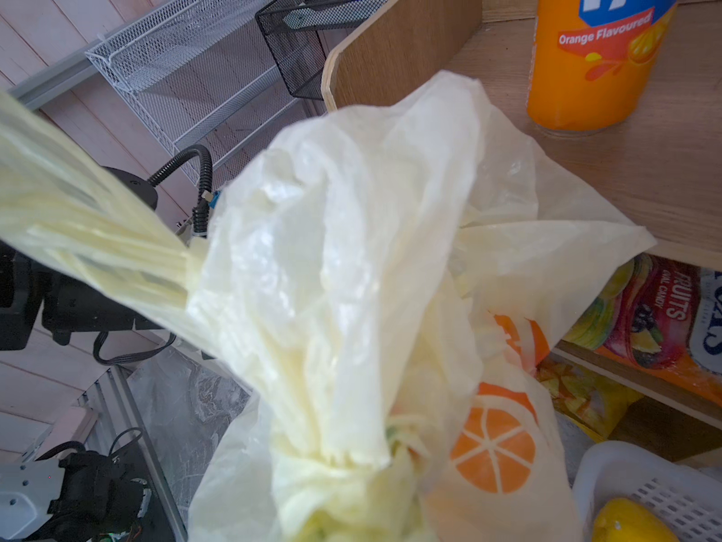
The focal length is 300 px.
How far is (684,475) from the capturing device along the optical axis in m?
0.257

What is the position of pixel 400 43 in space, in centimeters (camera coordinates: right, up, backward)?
(3.3, 18.0, -25.2)

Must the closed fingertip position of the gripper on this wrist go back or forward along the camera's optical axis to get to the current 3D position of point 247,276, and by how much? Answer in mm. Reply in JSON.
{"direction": "back", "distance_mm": 38}

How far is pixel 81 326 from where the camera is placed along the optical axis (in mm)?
235

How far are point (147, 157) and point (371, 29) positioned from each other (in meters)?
0.561

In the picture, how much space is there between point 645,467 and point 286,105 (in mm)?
719

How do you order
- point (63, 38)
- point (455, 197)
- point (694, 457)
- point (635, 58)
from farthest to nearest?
point (63, 38), point (694, 457), point (635, 58), point (455, 197)

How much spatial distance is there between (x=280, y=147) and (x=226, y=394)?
59.5cm

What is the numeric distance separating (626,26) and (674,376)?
227 mm

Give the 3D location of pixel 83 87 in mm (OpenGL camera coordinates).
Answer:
(-455, 284, -491)

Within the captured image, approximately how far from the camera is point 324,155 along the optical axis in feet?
0.183

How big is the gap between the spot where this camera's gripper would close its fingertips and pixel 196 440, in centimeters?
56.0

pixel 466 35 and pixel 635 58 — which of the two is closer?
pixel 635 58

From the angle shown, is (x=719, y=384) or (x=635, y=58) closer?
(x=635, y=58)

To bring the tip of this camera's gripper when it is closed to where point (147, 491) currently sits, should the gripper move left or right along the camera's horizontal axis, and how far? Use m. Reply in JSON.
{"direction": "left", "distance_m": 0.045}

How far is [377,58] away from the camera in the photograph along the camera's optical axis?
0.237 metres

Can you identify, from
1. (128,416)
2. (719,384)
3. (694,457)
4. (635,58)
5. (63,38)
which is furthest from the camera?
(128,416)

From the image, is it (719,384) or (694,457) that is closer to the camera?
(719,384)

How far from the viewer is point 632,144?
0.617 ft

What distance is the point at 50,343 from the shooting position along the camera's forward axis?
0.594 m

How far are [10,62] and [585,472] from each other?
0.859m

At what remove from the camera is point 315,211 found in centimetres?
5.4

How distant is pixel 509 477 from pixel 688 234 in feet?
0.530

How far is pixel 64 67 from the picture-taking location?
0.450 meters

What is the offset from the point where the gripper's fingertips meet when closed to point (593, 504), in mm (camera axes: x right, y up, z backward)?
(49, 4, 32)

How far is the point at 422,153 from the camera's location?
5.7cm

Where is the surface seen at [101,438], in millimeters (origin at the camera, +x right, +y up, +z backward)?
(-497, -301, -584)
